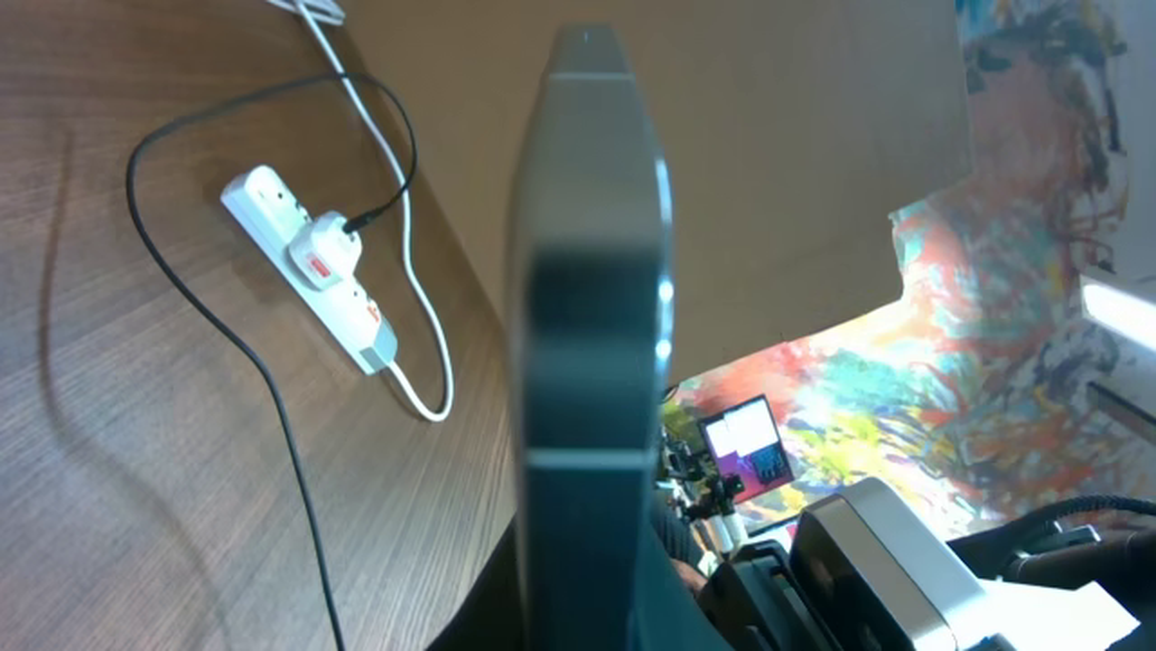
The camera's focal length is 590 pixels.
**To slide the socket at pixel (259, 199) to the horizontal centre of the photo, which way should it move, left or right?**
right

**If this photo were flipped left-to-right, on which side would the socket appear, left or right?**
right

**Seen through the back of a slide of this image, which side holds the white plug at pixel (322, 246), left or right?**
right

